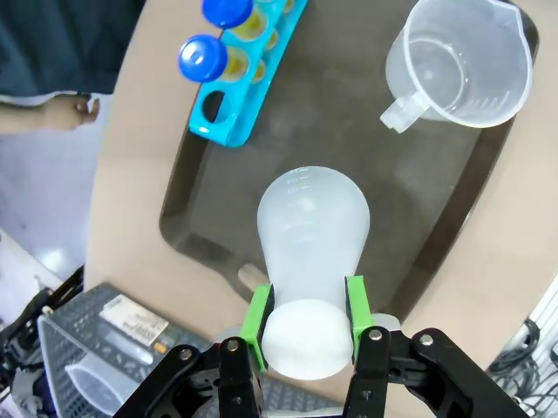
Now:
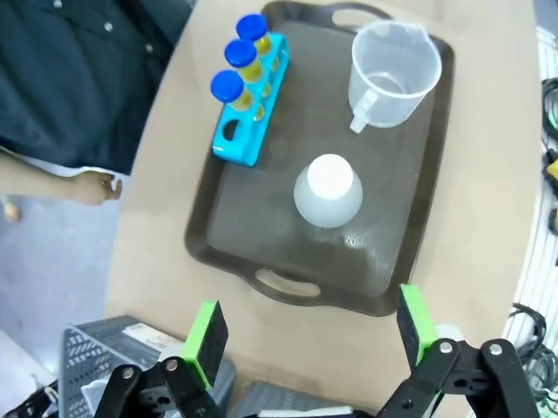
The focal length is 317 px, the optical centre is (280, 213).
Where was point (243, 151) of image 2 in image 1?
[229, 137]
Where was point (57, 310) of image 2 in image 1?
[58, 212]
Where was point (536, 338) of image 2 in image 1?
[526, 347]
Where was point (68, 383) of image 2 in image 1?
[54, 358]
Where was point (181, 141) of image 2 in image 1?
[158, 96]
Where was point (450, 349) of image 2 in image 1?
on the gripper
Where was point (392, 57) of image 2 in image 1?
[462, 28]
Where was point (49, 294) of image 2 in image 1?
[50, 197]
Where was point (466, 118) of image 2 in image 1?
[531, 125]
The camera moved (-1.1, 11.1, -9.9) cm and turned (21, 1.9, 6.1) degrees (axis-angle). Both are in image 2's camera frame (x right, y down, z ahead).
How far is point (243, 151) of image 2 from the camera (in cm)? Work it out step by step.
Same point in image 1: (229, 137)
Lens distortion: small
With the camera's turn undone = (229, 137) rotated by (-21, -1.9, -6.1) degrees = (217, 261)
Disparity in y = 261 − 151 = 110 px
Pixels from centre = 261 − 213 = 48 px
Depth = (focal length × move down − pixels from centre × move ahead) ÷ disparity = (317 × 11.1 − 48 × (-9.9)) ÷ 110 = (3518.7 − (-475.2)) ÷ 110 = 3993.9 ÷ 110 = 36.3 cm
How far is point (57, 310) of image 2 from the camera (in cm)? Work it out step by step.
Same point in image 1: (58, 212)
Lens distortion: too large to triangulate
Estimated depth ≈ 151.1 cm
